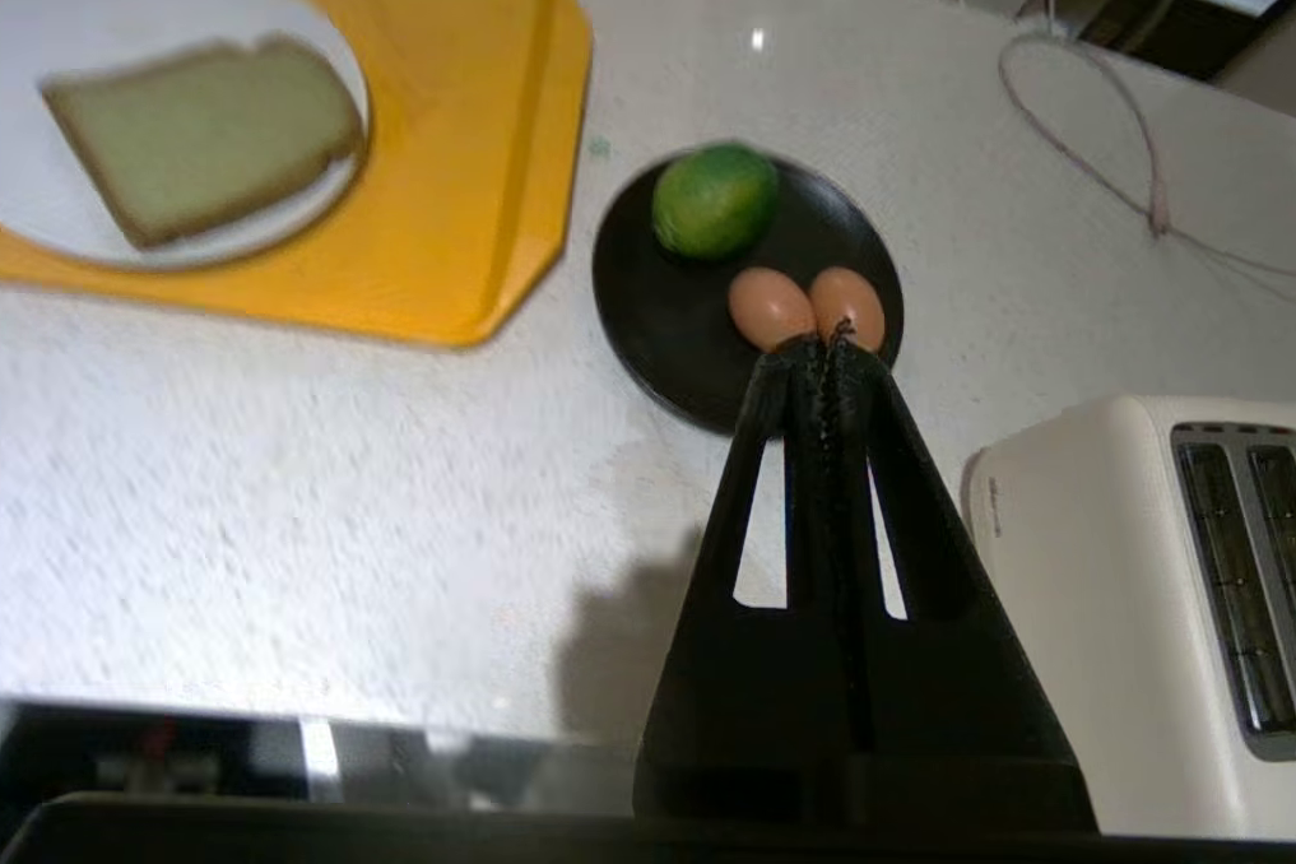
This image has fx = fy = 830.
The round black plate to the cream two-slot toaster, how far?
A: 31.2 centimeters
B: 20.8 centimeters
=> A
Ignore everything else; how wide is the bumpy bright green lime?
A: 7.3 centimeters
B: 25.6 centimeters
C: 13.7 centimeters
D: 3.9 centimeters
=> A
Please report the distance between the lens and the round black plate.
A: 26.4 centimeters
B: 49.4 centimeters
=> B
